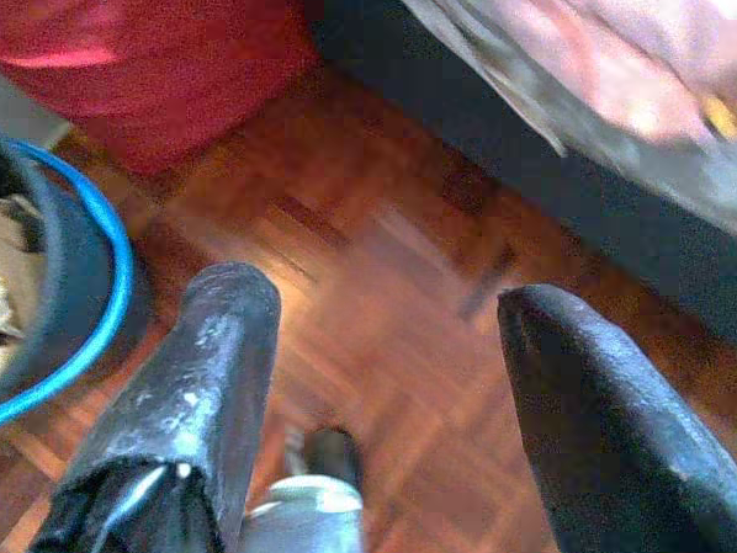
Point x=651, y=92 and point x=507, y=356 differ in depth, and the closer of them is point x=507, y=356.
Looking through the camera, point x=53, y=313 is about 39.9 centimetres away.
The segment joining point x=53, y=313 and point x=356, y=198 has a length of 42.1 centimetres.
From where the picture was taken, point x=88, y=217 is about 48.3 centimetres away.
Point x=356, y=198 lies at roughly 71.1 centimetres from the camera.
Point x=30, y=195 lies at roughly 43.7 centimetres from the camera.
